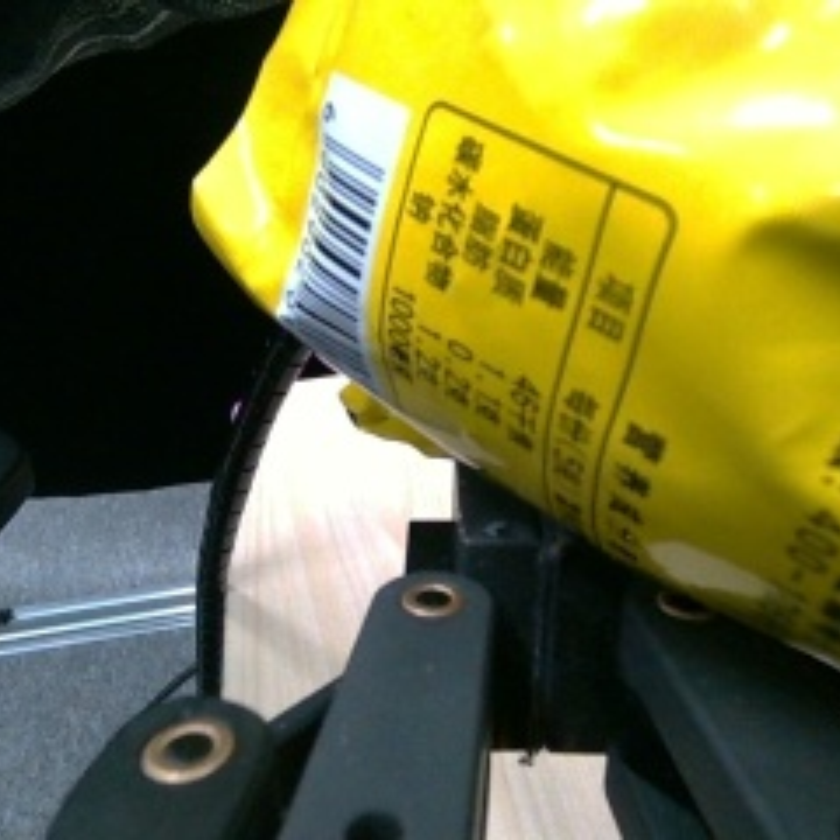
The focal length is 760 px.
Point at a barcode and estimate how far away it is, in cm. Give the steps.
Pixel: (323, 295)
Endpoints: (327, 360), (359, 85)
Size in the image = sqrt((359 - 327)^2 + (360 - 85)^2) = 277 px
Real size: about 2.7 cm
Depth = focal length * real size / size in the image = 760 * 2.7 / 277 = 7.4 cm
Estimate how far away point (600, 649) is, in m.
0.080
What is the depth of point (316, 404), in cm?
39.2
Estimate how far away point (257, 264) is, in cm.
8.3
